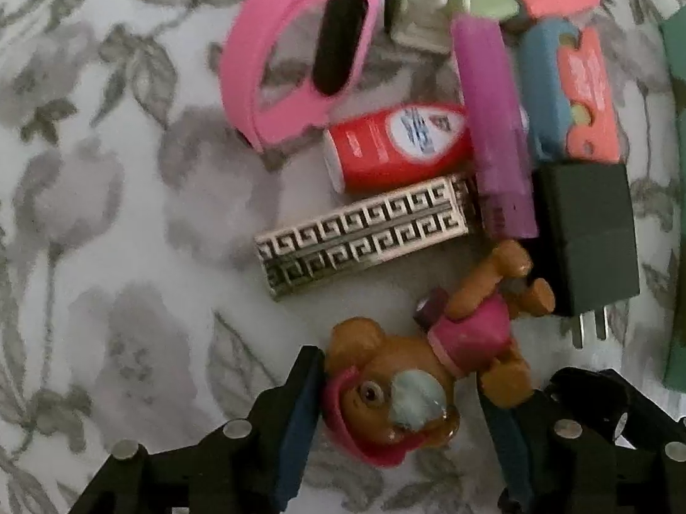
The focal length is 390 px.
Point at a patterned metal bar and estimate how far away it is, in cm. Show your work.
Pixel: (376, 229)
Edge pixels: (359, 201), (380, 263)
Size in the image = sqrt((380 - 359)^2 + (263 - 201)^2) = 65 px
True size ≈ 2.0 cm
Depth = focal length * true size / size in the image = 390 * 2.0 / 65 = 12.0 cm
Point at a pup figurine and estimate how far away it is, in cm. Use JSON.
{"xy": [387, 394], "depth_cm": 9.8}
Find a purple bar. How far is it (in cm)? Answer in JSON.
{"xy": [488, 93], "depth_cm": 11.6}
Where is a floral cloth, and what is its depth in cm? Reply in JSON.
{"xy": [83, 301], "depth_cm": 10.9}
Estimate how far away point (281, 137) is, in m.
0.12
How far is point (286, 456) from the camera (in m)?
0.08
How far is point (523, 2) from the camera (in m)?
0.13
